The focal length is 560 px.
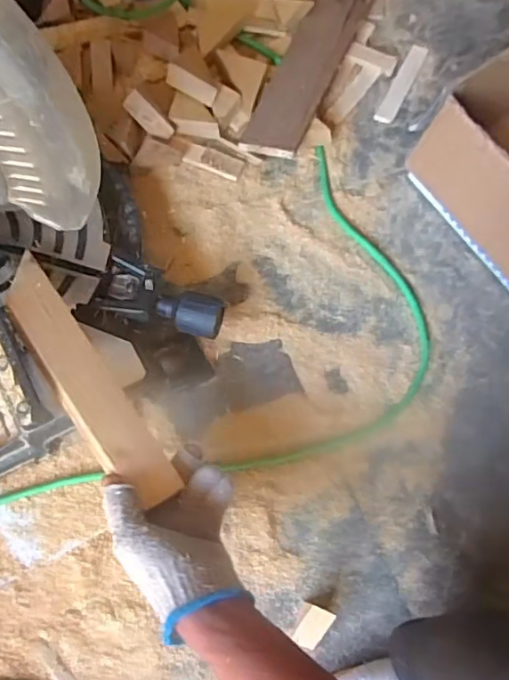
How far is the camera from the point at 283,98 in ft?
2.23

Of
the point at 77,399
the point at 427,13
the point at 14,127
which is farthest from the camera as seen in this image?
the point at 427,13

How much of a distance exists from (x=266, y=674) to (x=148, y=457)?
194 millimetres

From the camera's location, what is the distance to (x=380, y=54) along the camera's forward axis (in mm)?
749

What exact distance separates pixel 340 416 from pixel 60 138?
37.1cm

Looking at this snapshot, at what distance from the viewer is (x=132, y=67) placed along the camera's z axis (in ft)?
2.38

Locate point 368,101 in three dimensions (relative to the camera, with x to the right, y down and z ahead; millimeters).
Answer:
(136, -285, 746)

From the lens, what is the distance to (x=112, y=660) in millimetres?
482

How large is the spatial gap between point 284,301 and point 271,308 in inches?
0.63

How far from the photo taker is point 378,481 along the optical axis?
0.57 m

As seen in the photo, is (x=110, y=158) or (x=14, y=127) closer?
(x=14, y=127)

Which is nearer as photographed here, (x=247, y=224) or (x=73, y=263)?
(x=73, y=263)

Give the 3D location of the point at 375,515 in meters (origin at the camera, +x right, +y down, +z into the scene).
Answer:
(0.119, 0.177, 0.560)

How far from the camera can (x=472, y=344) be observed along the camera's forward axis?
2.081 ft

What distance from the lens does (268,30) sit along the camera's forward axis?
0.75m

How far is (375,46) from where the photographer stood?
0.77 meters

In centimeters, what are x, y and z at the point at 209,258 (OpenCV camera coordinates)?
(-5.2, -8.8, 64.4)

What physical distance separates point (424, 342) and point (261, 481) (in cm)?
23.4

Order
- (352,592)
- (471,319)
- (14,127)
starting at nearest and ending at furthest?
1. (14,127)
2. (352,592)
3. (471,319)

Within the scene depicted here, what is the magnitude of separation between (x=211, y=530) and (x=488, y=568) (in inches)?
11.29

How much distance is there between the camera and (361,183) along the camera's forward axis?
2.290 ft

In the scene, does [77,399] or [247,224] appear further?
[247,224]

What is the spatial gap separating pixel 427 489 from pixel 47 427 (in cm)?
37.9
